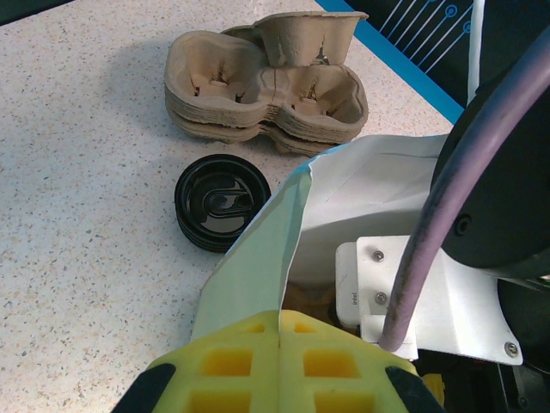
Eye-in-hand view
**Question:** Please say if the black lid at (222, 189) is on the left or right of the tool.
**Answer:** left

**Question:** gripper pushed 4 inches where it points... still short of the black lid at (222, 189)? (Y/N)
**Answer:** Y

